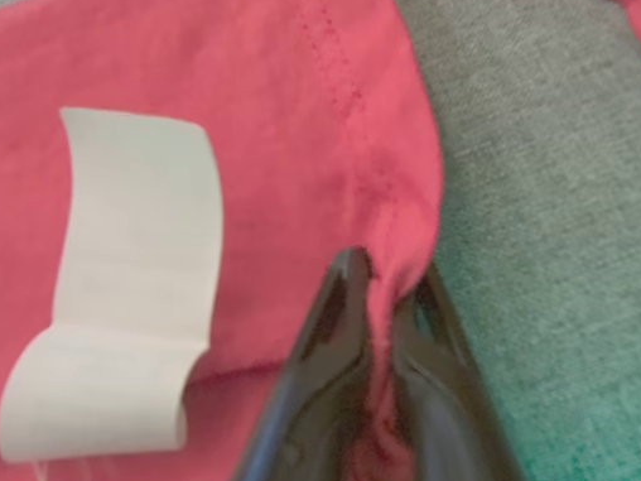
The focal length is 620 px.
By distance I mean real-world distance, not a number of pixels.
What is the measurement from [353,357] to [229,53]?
0.241 feet

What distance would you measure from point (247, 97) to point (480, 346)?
0.064 m

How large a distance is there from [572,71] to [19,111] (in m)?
0.113

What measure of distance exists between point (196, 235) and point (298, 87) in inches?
1.43

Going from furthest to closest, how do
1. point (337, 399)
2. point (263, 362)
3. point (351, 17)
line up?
point (351, 17), point (263, 362), point (337, 399)

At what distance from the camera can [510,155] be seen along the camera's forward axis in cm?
10.2

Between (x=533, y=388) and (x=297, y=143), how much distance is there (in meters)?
0.058

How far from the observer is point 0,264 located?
124 millimetres

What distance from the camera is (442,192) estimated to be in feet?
0.311

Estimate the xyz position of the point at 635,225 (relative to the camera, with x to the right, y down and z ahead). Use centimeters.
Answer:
(4.8, -0.2, 9.0)

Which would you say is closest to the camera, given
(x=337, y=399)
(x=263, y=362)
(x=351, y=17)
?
(x=337, y=399)

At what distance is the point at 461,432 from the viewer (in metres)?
0.066

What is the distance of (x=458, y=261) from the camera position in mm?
97

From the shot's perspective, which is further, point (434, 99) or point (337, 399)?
point (434, 99)

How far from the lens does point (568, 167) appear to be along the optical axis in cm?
9.8

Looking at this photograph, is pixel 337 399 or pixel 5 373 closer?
pixel 337 399

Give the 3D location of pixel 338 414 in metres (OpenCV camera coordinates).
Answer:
(0.002, 0.021, 0.076)

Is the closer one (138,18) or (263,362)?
(263,362)

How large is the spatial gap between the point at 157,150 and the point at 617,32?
0.083 meters

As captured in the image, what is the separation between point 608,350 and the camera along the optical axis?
0.278 feet

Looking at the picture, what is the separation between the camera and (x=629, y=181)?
0.307 feet

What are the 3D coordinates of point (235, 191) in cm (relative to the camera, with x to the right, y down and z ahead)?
(-1.5, -0.9, 11.2)

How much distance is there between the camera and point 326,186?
108 millimetres
